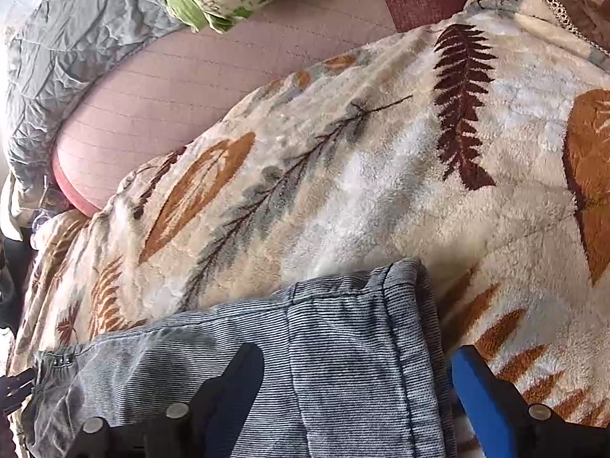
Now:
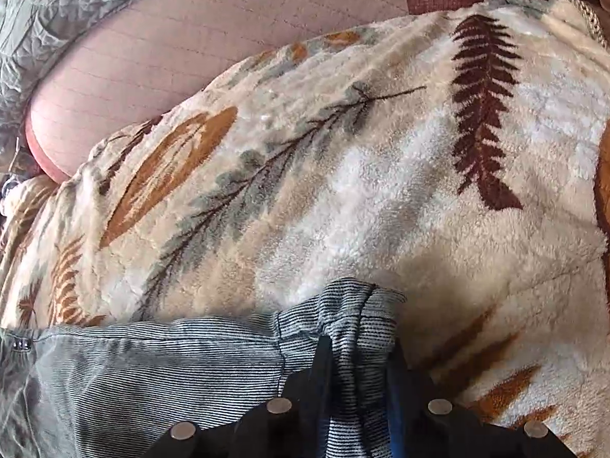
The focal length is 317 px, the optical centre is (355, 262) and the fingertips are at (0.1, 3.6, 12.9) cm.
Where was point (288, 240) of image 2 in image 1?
[307, 233]
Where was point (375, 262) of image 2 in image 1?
[376, 239]
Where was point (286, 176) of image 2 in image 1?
[301, 183]
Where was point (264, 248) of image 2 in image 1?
[287, 242]
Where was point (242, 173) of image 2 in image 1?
[265, 185]
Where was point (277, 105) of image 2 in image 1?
[289, 127]
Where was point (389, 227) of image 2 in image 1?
[386, 210]
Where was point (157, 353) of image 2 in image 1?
[194, 334]
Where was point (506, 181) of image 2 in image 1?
[482, 165]
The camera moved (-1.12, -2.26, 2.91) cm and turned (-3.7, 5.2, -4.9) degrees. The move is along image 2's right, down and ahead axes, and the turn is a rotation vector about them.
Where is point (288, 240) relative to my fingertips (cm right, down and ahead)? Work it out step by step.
In image 1: (307, 233)
Lens distortion: small
Without the rotation = (307, 233) rotated by (3.7, -5.2, 4.9) degrees = (280, 206)
Disparity in y = 206 - 240 = -34 px
Pixels from centre = 206 - 262 = -56 px
Depth = (focal length * move down - pixels from centre * move ahead) / disparity = (317 * (-2.26) - (-56) * 2.91) / (-34) = (-716.42 - (-162.96)) / (-34) = -553.46 / (-34) = 16.3 cm
Right of the camera = (x - centre x) * depth / focal length = (288 - 355) * 16.3 / 317 = -3.4 cm
Down from the camera = (y - centre y) * depth / focal length = (240 - 262) * 16.3 / 317 = -1.1 cm
Offset = (right, down, depth) - fingertips = (-3.4, -1.1, 16.3) - (0.1, 3.6, 12.9) = (-3.5, -4.7, 3.4) cm
Between the fingers? no
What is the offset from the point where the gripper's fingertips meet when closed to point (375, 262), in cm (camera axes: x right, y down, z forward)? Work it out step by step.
In image 1: (376, 239)
Lens distortion: small
Without the rotation = (376, 239) rotated by (3.7, -5.2, 4.9) degrees = (350, 219)
Disparity in y = 219 - 262 = -43 px
Pixels from centre = 219 - 262 = -43 px
Depth = (focal length * move down - pixels from centre * move ahead) / disparity = (317 * (-2.26) - (-43) * 2.91) / (-43) = (-716.42 - (-125.13)) / (-43) = -591.29 / (-43) = 13.8 cm
Right of the camera = (x - centre x) * depth / focal length = (375 - 355) * 13.8 / 317 = 0.9 cm
Down from the camera = (y - centre y) * depth / focal length = (262 - 262) * 13.8 / 317 = 0.0 cm
Offset = (right, down, depth) - fingertips = (0.9, 0.0, 13.8) - (0.1, 3.6, 12.9) = (0.8, -3.6, 0.9) cm
Between the fingers? no
